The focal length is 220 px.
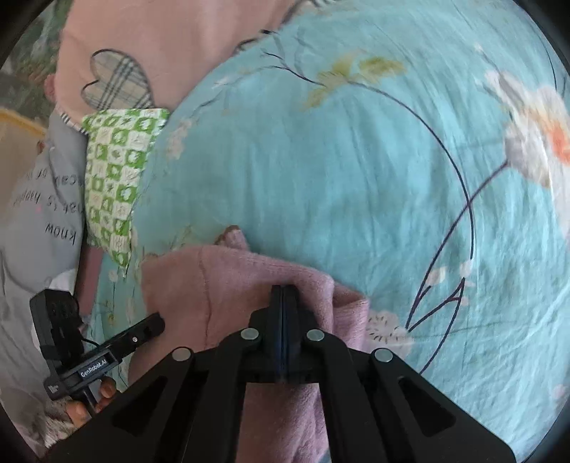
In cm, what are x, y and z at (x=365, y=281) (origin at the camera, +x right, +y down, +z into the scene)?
(4.3, 2.3, 10.5)

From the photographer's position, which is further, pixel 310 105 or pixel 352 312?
pixel 310 105

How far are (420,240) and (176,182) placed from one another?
262 mm

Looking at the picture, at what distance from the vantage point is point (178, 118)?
0.283 m

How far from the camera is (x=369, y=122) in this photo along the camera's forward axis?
0.105 metres

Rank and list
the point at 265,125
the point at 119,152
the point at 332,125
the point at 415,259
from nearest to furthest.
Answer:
the point at 415,259 < the point at 332,125 < the point at 265,125 < the point at 119,152

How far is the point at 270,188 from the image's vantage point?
14.6cm

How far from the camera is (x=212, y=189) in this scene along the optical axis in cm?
19.2

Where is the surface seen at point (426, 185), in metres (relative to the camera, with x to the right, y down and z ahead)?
(0.072, -0.025, 0.090)

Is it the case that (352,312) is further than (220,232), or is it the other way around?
(220,232)

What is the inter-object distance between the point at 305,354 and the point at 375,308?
49 millimetres

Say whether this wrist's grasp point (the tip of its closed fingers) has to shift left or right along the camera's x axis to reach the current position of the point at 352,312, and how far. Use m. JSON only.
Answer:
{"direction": "right", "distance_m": 0.034}

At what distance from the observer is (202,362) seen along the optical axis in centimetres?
6.7

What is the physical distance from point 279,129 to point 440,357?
17.5 centimetres

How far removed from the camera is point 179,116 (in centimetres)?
28.2

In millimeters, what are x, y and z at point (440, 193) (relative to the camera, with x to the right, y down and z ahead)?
(78, -21, 86)

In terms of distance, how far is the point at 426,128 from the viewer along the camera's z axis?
0.289ft

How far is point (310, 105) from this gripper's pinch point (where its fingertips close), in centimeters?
12.8

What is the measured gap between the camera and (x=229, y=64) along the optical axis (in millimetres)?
216

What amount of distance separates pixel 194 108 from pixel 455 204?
0.313 metres

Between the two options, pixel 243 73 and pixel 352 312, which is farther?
pixel 243 73

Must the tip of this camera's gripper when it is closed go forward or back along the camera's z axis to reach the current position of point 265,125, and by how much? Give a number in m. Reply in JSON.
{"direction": "forward", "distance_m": 0.027}

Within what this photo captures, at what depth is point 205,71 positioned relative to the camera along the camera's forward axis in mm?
243

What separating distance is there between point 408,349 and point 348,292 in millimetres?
45

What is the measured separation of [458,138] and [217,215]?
185 mm

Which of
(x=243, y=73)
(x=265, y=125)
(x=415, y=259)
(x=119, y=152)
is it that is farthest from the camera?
(x=119, y=152)

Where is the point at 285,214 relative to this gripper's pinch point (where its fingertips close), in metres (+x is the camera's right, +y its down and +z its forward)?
(0.001, -0.050, 0.005)
